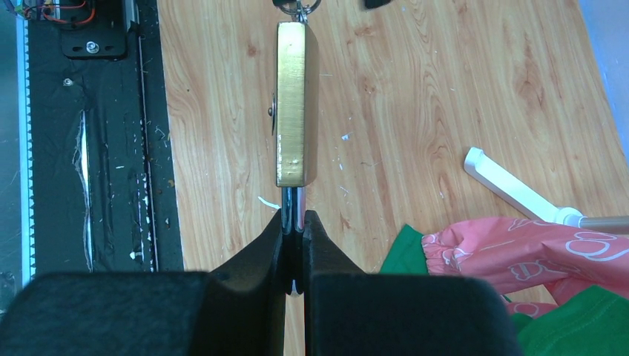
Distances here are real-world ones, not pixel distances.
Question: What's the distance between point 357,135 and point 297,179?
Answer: 35.3 centimeters.

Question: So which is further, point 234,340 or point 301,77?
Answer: Point 301,77.

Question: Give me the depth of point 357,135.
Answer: 44.1 centimeters.

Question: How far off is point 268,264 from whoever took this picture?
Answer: 8.3 centimeters.

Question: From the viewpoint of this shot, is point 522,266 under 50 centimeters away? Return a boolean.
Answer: True

